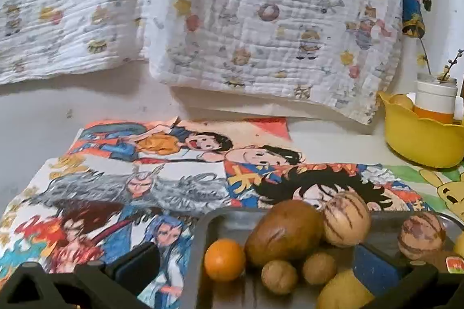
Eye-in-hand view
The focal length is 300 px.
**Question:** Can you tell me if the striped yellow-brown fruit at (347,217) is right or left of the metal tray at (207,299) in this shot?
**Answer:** Right

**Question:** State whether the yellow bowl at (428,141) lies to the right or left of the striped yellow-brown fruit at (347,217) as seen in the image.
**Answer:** Right

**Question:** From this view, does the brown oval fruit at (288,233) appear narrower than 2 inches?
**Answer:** No

